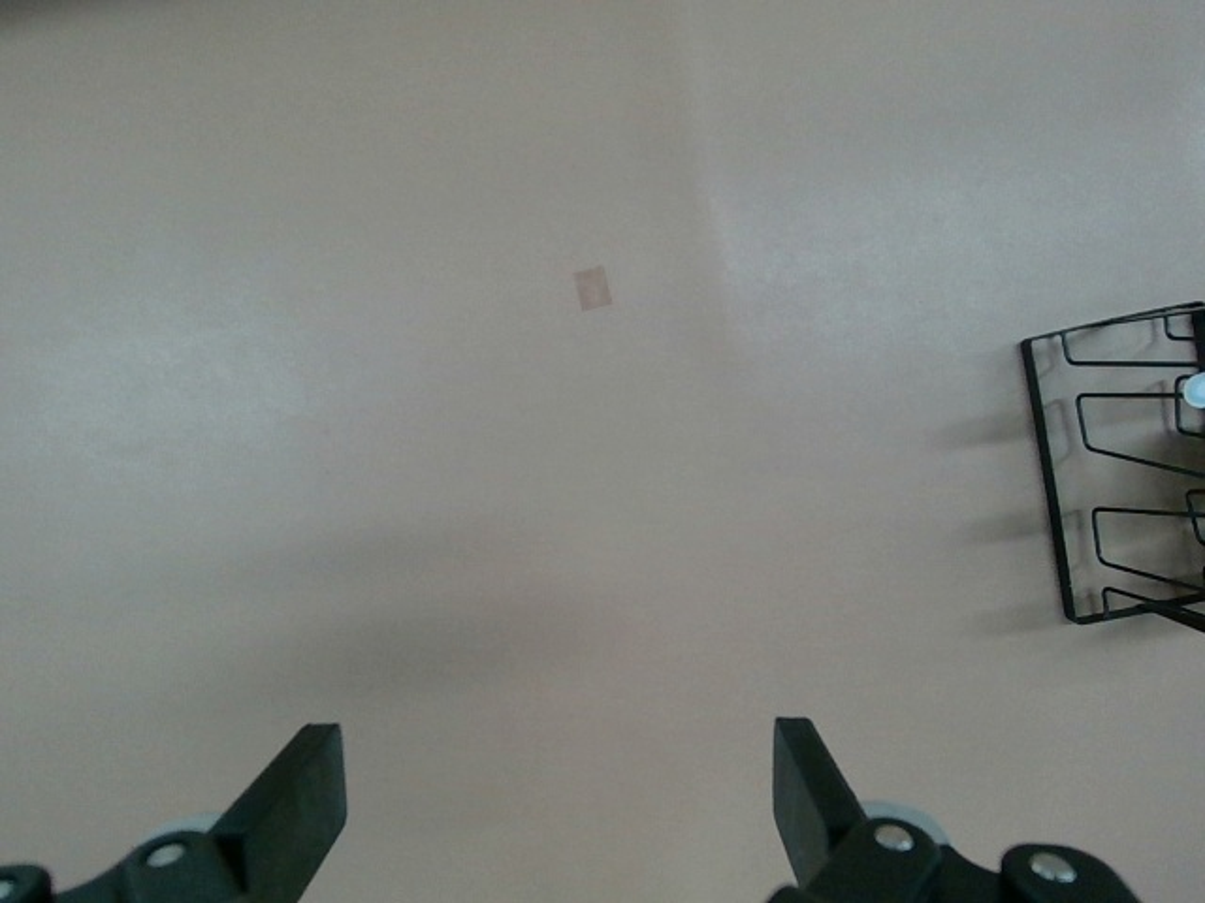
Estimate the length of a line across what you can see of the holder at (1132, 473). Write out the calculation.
Physical span ≈ 23.2 cm
Edges: (1111, 318), (1111, 619)
Span in the image = 619 - 318 = 301 px
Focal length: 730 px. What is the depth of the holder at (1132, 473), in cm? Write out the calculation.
Distance from the camera = focal length · physical span / span in the image = 730 · 23.2 / 301 = 56.3 cm
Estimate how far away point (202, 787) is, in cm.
60.0
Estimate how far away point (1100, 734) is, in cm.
57.6
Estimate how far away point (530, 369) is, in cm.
56.1
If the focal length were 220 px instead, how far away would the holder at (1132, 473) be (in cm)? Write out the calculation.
Distance from the camera = focal length · physical span / span in the image = 220 · 23.2 / 301 = 17.0 cm
